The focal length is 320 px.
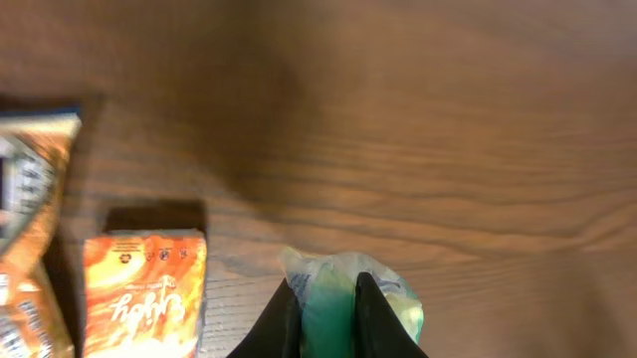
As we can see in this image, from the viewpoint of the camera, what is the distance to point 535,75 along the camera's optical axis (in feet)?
0.959

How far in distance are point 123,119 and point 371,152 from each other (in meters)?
0.152

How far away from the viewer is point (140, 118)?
173 millimetres

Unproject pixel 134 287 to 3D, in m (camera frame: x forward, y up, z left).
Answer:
(0.148, -0.050, 0.086)

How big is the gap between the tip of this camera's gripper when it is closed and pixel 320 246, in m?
0.120

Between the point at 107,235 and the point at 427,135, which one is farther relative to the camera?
the point at 427,135

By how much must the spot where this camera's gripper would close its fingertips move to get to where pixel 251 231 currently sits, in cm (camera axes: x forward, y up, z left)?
(10.1, 0.2, 4.1)

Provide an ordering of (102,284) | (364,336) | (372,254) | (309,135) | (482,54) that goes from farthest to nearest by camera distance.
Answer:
(482,54)
(372,254)
(309,135)
(102,284)
(364,336)

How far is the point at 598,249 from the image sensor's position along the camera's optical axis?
33.6 centimetres

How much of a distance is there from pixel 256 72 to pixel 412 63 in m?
0.118

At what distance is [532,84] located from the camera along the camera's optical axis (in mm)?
291

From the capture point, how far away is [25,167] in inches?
5.15

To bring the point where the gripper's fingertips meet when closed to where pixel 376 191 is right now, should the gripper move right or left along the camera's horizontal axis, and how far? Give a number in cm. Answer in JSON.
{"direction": "right", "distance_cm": 4.1}

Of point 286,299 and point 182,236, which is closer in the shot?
point 286,299

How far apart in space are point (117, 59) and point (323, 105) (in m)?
0.118

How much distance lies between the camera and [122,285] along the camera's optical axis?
0.147 m

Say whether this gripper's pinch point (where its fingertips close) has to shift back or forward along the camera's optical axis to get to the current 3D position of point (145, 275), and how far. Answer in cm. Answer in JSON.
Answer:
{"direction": "forward", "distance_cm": 5.5}

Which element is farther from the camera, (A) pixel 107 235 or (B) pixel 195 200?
(B) pixel 195 200

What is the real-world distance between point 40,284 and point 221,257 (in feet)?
0.269

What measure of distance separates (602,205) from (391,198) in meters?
0.267

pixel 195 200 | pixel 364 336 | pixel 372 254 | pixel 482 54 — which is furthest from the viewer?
pixel 482 54

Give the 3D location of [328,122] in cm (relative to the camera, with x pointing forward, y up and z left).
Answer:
(21.5, 3.8, -0.5)

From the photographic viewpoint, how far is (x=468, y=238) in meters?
0.265

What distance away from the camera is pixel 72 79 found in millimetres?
161

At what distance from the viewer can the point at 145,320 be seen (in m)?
0.148

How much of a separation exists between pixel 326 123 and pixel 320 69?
0.118ft

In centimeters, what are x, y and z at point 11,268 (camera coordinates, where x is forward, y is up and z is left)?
(12.9, -3.6, 12.5)
